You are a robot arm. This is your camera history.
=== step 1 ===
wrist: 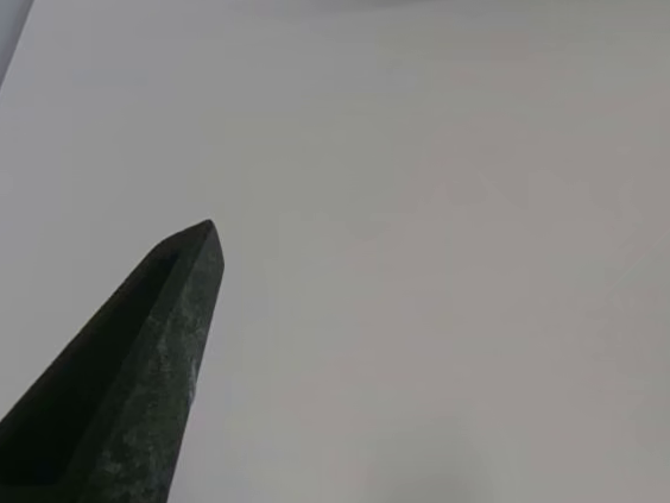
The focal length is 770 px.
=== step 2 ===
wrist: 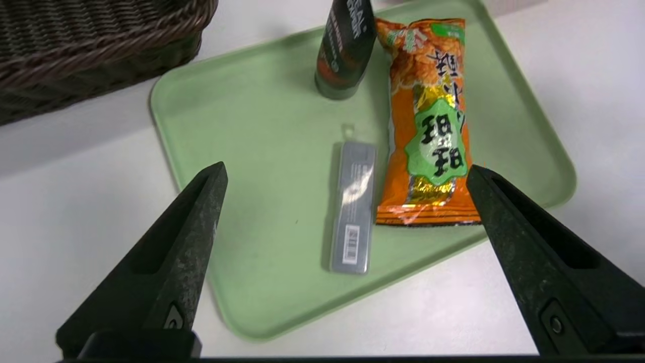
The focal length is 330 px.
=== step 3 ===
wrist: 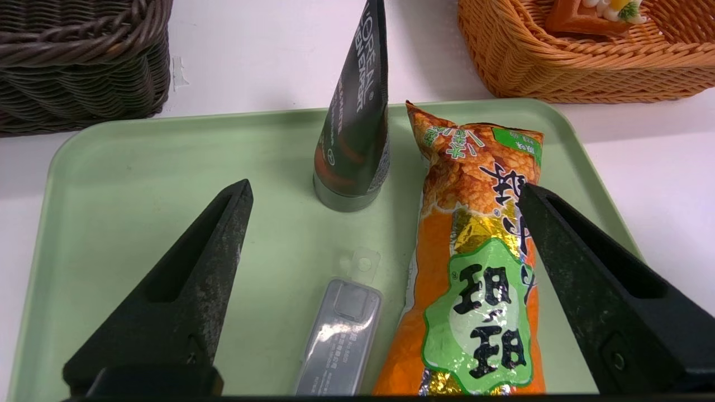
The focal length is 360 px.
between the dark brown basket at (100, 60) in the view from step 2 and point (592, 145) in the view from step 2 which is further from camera Point (592, 145) in the view from step 2
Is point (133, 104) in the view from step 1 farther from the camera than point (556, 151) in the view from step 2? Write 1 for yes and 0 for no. 1
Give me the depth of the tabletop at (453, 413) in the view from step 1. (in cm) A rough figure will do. About 29 cm
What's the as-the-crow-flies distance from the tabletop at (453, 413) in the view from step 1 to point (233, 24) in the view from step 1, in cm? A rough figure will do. About 29 cm
